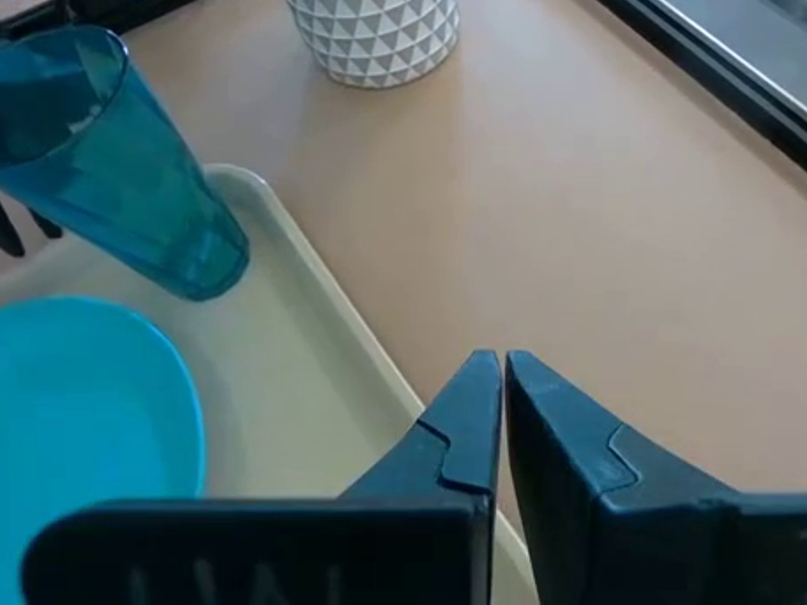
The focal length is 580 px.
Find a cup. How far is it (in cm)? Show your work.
Position in the image: (105, 193)
Endpoints: (71, 228), (151, 93)
Span in pixels = √((151 − 71)² + (228 − 93)²) = 157 px
Real span ≈ 7.8 cm
Distance = focal length × real span ÷ span in pixels = 580 × 7.8 ÷ 157 = 28.8 cm
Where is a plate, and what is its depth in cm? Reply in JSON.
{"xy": [50, 411], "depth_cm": 36.4}
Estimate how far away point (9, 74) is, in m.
0.279
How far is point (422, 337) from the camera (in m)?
0.365
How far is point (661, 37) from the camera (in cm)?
46.0
